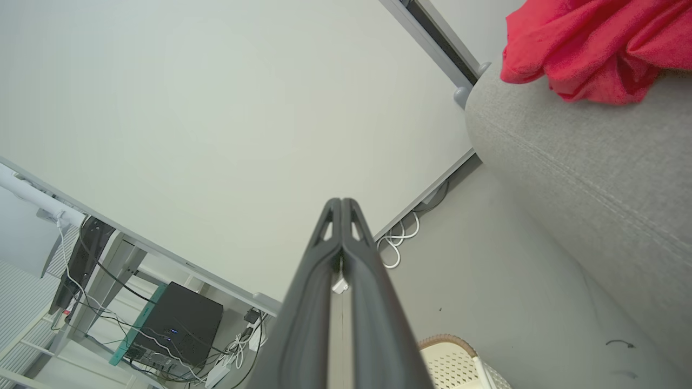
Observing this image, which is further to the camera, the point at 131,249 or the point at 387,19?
the point at 131,249

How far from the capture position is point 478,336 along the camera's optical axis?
0.53 m

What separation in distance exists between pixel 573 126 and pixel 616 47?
0.248 ft

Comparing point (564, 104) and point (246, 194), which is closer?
point (564, 104)

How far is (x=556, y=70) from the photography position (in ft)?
0.68

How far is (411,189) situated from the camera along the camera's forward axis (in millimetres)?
810

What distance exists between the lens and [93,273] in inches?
39.06

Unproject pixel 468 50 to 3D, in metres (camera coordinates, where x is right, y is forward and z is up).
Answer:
(0.306, 0.633, 0.349)

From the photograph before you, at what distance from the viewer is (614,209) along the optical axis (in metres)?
0.18

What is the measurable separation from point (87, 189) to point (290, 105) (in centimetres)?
66.1

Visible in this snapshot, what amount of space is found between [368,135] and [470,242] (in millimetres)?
387

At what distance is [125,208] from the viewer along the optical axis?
2.604ft

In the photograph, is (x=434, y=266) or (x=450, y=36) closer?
(x=450, y=36)

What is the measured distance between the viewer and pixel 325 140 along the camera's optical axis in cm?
72.2

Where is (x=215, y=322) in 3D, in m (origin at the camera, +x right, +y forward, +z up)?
(-0.989, 2.031, -1.007)

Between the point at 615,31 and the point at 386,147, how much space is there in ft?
1.91

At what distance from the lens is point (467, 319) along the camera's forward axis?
1.857 ft

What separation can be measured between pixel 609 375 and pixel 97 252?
4.944 ft

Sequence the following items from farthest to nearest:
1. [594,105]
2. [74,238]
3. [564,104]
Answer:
[74,238], [564,104], [594,105]

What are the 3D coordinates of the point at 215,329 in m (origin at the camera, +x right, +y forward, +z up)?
(-0.969, 1.988, -1.036)

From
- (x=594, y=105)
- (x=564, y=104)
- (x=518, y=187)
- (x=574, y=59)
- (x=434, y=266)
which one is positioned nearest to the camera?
(x=574, y=59)

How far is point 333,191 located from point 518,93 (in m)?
0.55

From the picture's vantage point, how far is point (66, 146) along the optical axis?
2.272ft
